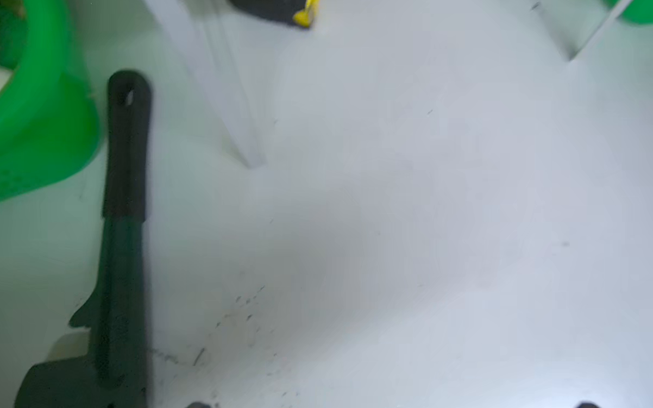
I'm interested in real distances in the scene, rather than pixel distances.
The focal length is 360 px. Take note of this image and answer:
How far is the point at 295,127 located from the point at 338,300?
126mm

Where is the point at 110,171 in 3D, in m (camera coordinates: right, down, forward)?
(-0.137, -0.019, 0.270)

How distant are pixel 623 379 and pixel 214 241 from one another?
297 mm

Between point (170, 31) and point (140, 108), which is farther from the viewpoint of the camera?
point (140, 108)

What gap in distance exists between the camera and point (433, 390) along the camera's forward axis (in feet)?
0.739

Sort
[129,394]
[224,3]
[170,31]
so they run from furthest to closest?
[224,3] → [129,394] → [170,31]

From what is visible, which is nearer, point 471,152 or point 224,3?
point 471,152

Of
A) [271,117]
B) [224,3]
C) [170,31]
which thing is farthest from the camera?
[224,3]

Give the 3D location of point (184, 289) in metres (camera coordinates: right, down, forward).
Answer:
(-0.089, 0.053, 0.258)

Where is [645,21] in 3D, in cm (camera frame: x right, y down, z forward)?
(28.8, -15.6, 28.6)

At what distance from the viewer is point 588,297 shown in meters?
0.232

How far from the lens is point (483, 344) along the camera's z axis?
0.230 meters

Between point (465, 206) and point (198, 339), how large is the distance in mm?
200

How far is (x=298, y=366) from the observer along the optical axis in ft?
0.780

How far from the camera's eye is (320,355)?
0.783 feet

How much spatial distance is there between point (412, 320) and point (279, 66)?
8.29 inches

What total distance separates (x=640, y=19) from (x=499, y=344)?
30.2 centimetres

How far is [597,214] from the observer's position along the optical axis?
24.9 cm

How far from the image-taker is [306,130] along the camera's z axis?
287 millimetres

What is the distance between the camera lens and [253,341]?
0.804 ft

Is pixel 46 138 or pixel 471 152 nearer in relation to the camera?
pixel 46 138

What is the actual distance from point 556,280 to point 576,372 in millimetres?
60

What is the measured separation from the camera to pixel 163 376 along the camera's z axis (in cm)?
24.4
